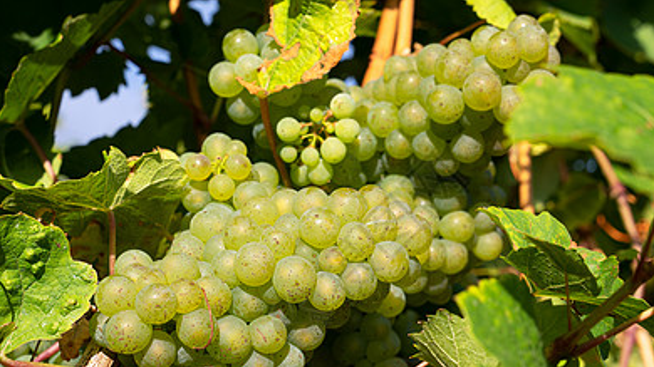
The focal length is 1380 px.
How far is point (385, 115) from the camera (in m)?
0.551
